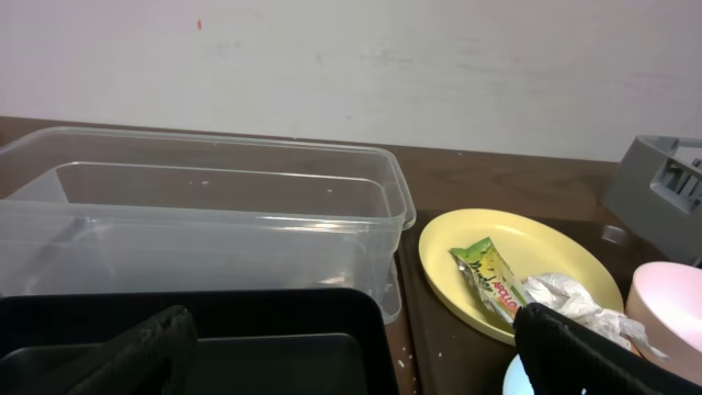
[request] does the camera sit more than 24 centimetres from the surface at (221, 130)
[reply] Yes.
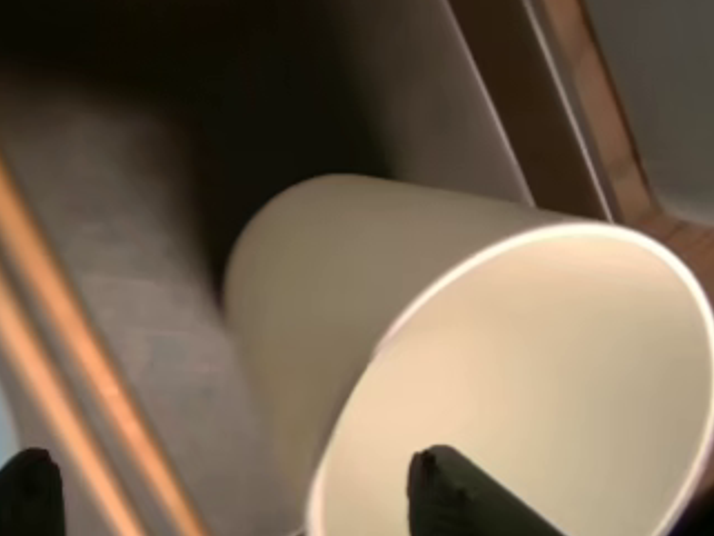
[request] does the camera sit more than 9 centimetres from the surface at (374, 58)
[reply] Yes.
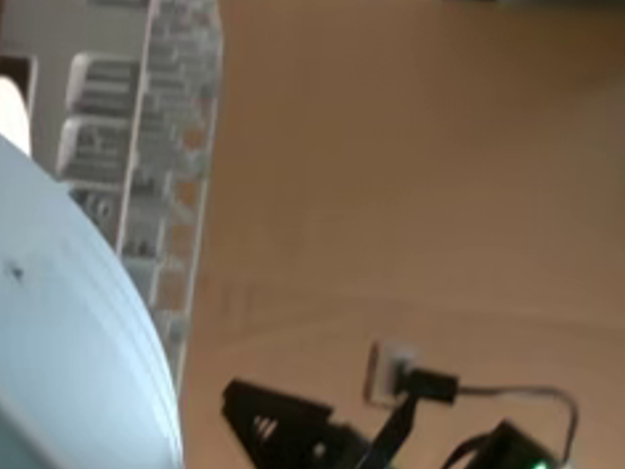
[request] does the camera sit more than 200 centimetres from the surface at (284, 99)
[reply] No.
